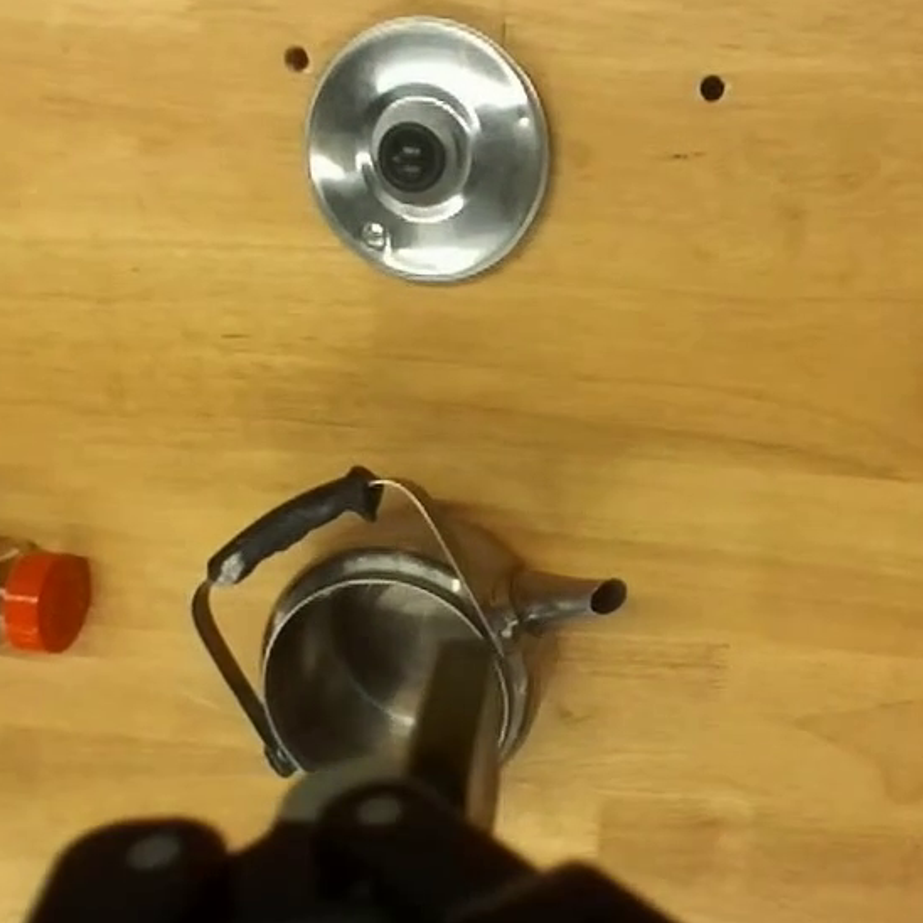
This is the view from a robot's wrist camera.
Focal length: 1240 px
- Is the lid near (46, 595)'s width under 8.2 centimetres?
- yes
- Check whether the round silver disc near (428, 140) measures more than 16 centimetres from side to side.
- no
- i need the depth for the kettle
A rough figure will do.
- approximately 46 centimetres
